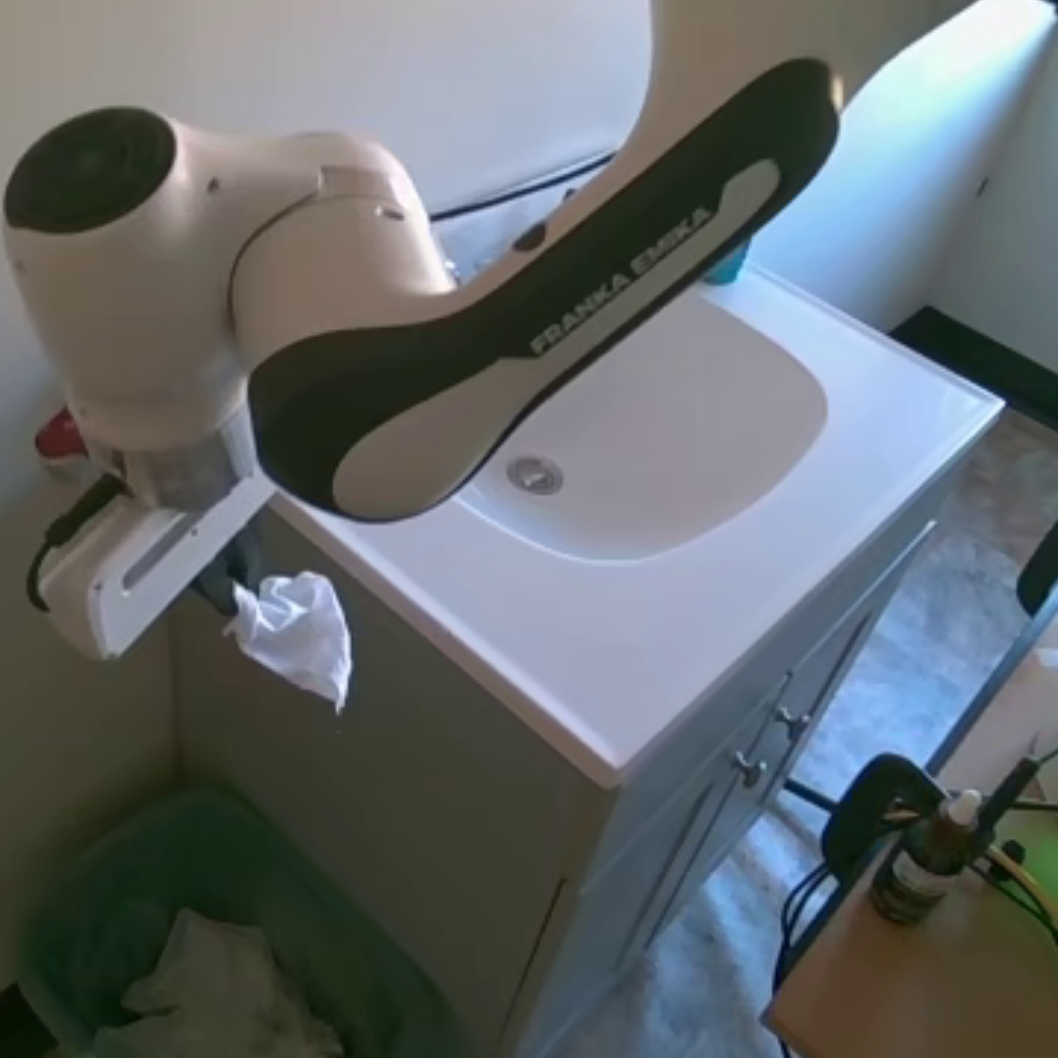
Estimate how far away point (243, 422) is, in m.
0.550
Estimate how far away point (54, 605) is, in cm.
57.2
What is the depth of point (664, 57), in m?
0.420
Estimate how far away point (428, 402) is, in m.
0.432
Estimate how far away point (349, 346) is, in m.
0.432
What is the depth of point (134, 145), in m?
0.450
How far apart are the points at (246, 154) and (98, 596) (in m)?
0.228
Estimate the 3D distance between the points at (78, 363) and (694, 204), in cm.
25.9
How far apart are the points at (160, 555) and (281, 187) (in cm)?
21.5
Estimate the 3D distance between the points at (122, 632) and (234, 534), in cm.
9.3
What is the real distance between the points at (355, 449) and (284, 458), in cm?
3.1
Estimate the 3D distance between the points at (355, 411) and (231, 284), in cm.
10.7
